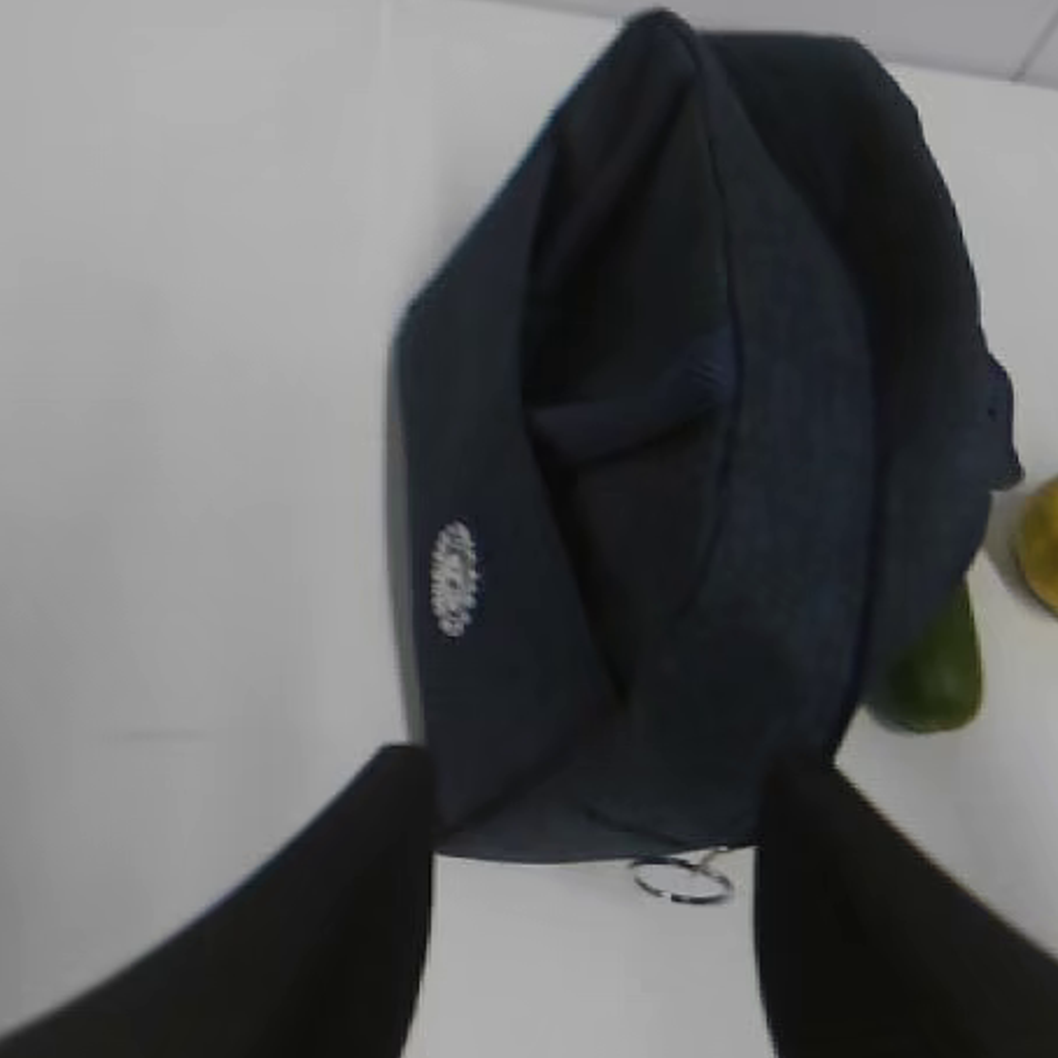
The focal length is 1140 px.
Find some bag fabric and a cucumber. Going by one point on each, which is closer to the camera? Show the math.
Bag fabric: pixel (709, 399), depth ≈ 24.6 cm
Cucumber: pixel (928, 690), depth ≈ 40.3 cm
Depths: 24.6 < 40.3
Closer: bag fabric
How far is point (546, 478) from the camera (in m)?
0.305
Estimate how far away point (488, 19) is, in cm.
60.5
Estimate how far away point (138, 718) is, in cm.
35.0
